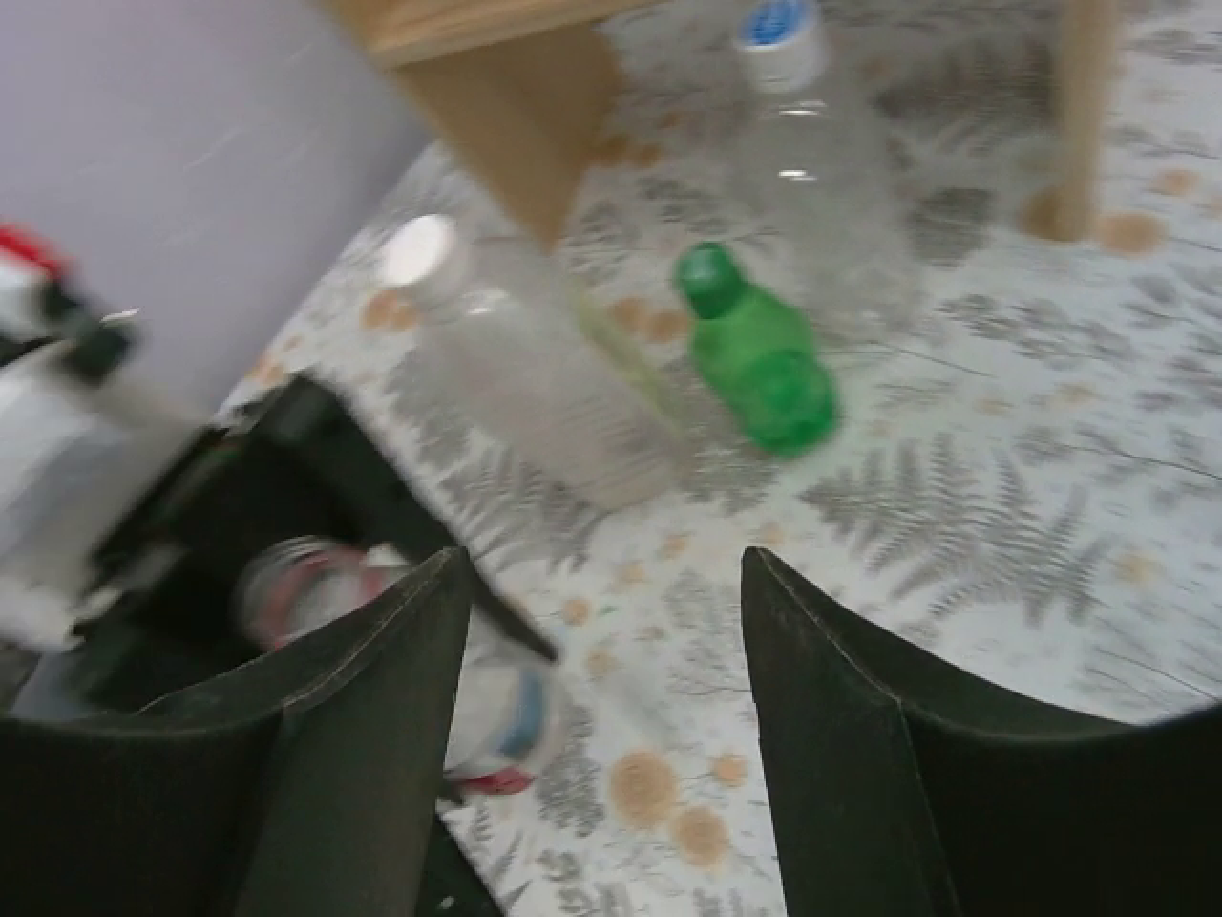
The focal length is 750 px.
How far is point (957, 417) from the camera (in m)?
0.420
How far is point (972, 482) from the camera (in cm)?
40.2
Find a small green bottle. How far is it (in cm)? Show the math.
Pixel: (753, 342)
Opposite edges: (707, 383), (798, 311)
Apparent span = sqrt((798 - 707)^2 + (383 - 311)^2) = 116 px
Actual span ≈ 5.7 cm
Distance = focal length * actual span / apparent span = 750 * 5.7 / 116 = 36.9 cm
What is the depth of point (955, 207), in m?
0.470
